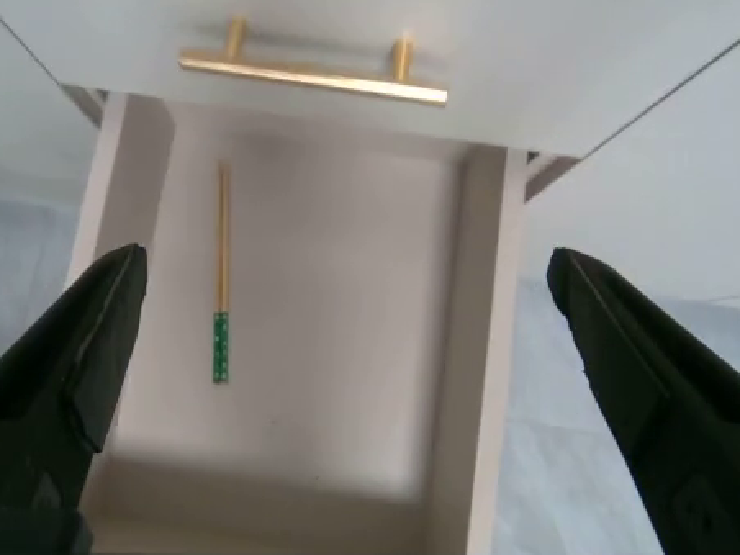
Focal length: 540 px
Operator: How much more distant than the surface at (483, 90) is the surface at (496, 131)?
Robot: approx. 5.4 centimetres
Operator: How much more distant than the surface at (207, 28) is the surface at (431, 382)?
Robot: approx. 26.7 centimetres
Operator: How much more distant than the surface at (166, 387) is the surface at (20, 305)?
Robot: approx. 31.6 centimetres
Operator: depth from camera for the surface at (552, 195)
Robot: approx. 51.0 centimetres
